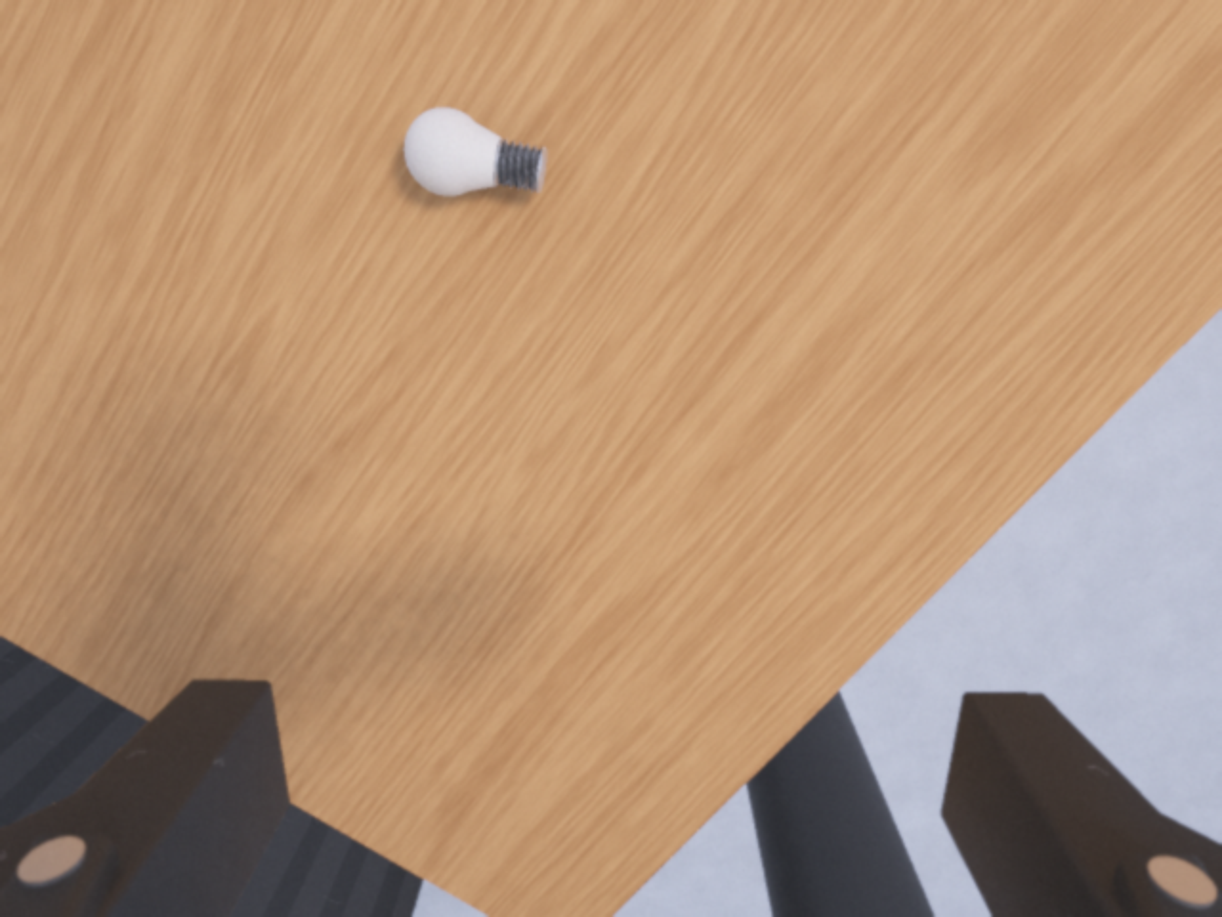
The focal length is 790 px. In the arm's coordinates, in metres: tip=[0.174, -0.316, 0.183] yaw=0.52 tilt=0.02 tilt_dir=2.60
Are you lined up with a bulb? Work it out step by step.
Bulb: at (468, 155)
Where the gripper would land: (625, 391)
Gap right in the picture ≈ -0.046 m
Gap up in the picture ≈ 0.075 m
Picture right, in the arm's axes = (cos(yaw), sin(yaw)) = (cos(0.52), sin(0.52)) = (0.868, 0.497)
Picture up, in the arm's axes = (-sin(yaw), cos(yaw)) = (-0.497, 0.868)
Move = gap right · picture right + gap up · picture up = -0.046 · (0.868, 0.497) + 0.075 · (-0.497, 0.868) = (-0.077, 0.042) m
Goal = tip + move = (0.174, -0.316) + (-0.077, 0.042) = (0.097, -0.274) m
Distance to move = √((-0.077)² + 0.042²) = 0.088 m
Lined up (within 0.02 m)? 0.088 ≥ 0.02, so no
